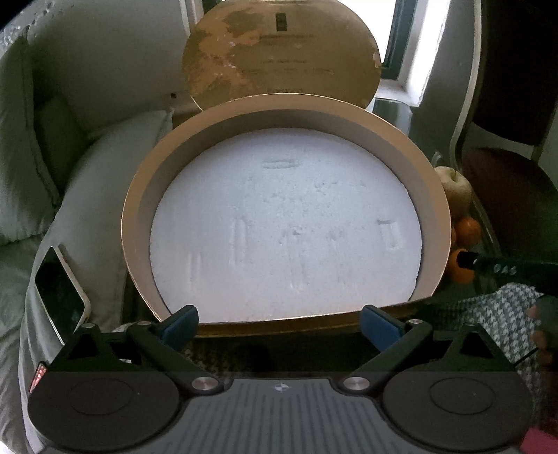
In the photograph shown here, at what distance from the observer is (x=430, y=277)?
0.23 metres

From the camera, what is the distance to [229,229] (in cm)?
30.8

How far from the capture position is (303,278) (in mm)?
275

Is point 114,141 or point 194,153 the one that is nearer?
point 194,153

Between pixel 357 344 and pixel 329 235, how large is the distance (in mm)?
128

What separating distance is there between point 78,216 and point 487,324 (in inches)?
24.42

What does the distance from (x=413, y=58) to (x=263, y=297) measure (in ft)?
2.19

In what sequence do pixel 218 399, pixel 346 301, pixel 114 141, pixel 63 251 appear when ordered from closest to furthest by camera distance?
pixel 218 399
pixel 346 301
pixel 63 251
pixel 114 141

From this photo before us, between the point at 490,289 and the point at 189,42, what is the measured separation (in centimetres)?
68.3

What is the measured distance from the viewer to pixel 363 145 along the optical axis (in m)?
0.37

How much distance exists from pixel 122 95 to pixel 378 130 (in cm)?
56.6

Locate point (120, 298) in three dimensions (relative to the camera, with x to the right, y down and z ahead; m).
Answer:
(-0.210, 0.068, 0.288)

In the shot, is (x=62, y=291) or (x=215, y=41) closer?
(x=62, y=291)

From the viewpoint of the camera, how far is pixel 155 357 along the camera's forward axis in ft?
0.23

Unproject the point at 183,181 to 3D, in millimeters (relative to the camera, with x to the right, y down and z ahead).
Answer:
(-140, -93, 345)

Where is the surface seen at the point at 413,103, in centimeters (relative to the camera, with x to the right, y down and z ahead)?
(33.6, -36.2, 52.5)

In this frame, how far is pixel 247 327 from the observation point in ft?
0.65

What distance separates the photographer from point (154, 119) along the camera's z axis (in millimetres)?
430

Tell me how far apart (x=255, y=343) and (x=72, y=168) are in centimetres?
56.1

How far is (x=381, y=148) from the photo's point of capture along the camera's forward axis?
346mm

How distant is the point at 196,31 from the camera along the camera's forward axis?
14.16 inches

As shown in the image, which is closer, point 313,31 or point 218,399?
point 218,399

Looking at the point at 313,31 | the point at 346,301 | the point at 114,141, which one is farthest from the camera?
the point at 114,141
